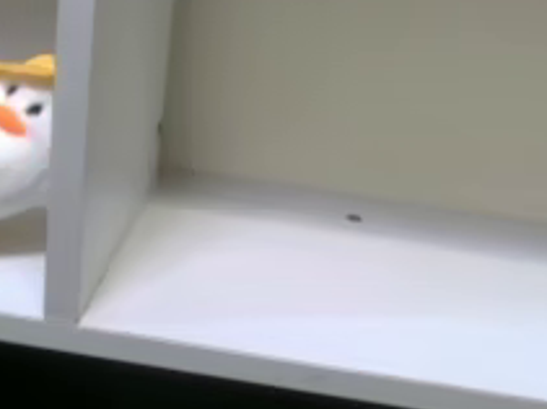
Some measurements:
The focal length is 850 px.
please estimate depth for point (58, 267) 30.4 cm.
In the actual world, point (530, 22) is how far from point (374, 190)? 11.1 cm.
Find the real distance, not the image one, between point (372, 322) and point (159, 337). 8.9 cm.
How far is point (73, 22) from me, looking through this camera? 27.2 cm.
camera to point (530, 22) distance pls 43.8 cm.
